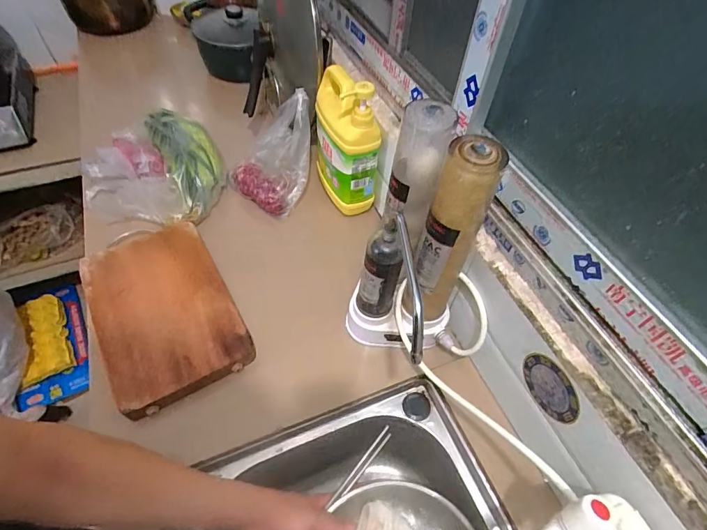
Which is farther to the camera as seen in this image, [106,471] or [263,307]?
[263,307]

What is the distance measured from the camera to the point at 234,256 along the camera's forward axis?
43.02 inches

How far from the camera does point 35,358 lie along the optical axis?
1234 millimetres

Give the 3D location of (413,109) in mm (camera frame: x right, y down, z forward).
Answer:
(61, -157, 407)

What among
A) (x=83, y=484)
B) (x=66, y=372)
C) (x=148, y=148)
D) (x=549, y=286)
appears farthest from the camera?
(x=66, y=372)

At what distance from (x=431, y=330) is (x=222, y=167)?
1.545 ft

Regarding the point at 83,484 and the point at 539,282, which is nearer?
the point at 83,484

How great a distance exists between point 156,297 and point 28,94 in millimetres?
982

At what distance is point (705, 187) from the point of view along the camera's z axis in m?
0.303

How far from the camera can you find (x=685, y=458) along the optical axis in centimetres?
34.8

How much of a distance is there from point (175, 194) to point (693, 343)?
0.745 m

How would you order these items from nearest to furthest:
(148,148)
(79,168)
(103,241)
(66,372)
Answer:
1. (103,241)
2. (148,148)
3. (79,168)
4. (66,372)

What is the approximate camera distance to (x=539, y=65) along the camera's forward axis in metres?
0.415

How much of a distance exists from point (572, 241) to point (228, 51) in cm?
91.5

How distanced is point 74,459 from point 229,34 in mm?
944

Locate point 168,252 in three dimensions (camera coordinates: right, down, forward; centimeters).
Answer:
(-29.0, -2.0, 63.2)

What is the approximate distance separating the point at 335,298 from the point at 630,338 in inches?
31.00

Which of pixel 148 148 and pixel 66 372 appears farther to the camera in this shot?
pixel 66 372

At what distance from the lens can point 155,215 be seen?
0.682m

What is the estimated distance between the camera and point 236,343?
0.557m

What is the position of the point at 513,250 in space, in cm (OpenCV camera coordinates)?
(18.8, -1.7, 47.3)

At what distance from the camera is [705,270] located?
325 mm

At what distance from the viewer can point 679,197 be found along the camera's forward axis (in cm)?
32.0
